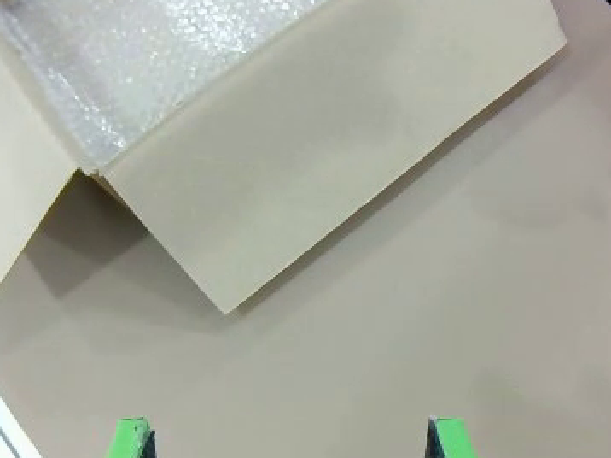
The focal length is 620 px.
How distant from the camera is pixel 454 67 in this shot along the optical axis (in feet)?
1.375

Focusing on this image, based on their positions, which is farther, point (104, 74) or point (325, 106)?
point (104, 74)

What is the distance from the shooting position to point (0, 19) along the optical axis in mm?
451

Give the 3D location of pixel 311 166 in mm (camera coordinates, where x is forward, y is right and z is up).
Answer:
(402, 4, 41)

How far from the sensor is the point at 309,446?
407 mm

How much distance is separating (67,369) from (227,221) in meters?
0.171

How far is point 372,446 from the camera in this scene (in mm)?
405

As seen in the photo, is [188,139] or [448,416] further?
[448,416]

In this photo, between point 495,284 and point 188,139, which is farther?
point 495,284

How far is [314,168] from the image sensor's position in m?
0.403

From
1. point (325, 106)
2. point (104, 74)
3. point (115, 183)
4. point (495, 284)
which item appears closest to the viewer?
point (115, 183)

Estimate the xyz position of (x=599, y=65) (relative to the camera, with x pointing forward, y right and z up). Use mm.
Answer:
(470, 246, 143)

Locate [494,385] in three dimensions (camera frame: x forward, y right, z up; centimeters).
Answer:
(41.1, 13.3, -10.9)

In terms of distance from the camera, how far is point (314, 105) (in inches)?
15.42

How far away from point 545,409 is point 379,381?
12.3 centimetres

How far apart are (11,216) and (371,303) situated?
253 mm

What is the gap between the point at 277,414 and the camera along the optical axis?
0.414 meters

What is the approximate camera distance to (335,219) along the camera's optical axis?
41.7 centimetres

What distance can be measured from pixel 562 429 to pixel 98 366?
342 mm

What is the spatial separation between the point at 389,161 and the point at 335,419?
0.182 meters

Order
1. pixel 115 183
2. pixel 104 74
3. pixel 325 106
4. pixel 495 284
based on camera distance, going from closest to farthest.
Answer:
pixel 115 183 < pixel 325 106 < pixel 495 284 < pixel 104 74

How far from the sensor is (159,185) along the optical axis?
37.1 centimetres

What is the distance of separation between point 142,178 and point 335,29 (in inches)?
6.01
